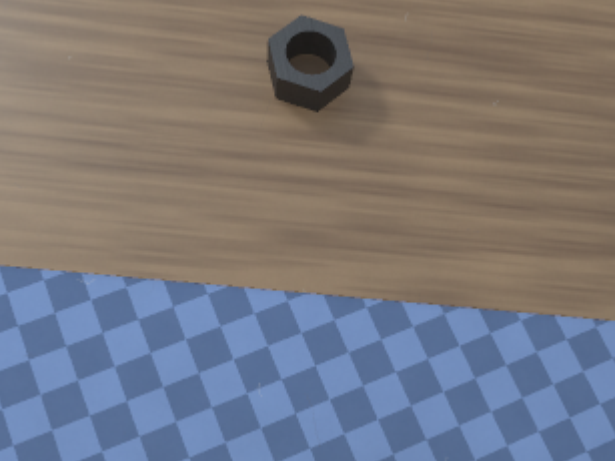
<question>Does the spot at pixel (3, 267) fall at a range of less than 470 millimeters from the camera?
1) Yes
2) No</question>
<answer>1</answer>
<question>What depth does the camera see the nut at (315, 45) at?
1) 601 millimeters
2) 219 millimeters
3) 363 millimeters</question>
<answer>3</answer>
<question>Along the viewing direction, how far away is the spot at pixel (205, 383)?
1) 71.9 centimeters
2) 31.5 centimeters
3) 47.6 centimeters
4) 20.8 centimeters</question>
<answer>2</answer>
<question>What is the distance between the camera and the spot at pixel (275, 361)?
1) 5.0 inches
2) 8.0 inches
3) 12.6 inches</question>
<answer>3</answer>
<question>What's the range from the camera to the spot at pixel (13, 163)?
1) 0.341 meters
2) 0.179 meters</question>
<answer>1</answer>
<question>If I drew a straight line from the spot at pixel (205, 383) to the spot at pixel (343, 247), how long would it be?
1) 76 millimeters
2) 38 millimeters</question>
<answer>1</answer>
